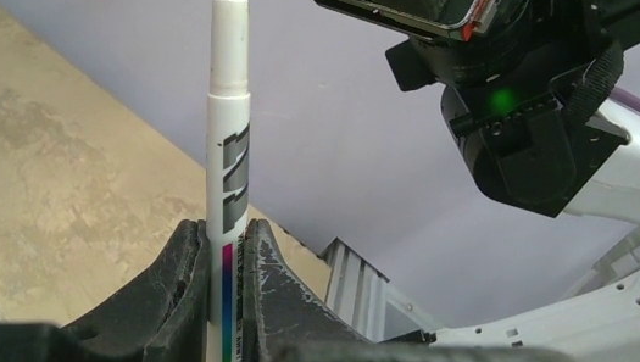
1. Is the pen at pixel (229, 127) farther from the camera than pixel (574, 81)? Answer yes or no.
No.
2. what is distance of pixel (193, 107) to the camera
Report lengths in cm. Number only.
69.9
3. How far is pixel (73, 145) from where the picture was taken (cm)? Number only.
55.8
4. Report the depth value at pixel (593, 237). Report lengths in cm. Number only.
70.4
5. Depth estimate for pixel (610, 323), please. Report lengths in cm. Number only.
41.0
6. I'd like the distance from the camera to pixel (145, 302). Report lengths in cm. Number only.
8.4
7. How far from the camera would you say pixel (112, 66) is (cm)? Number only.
68.5
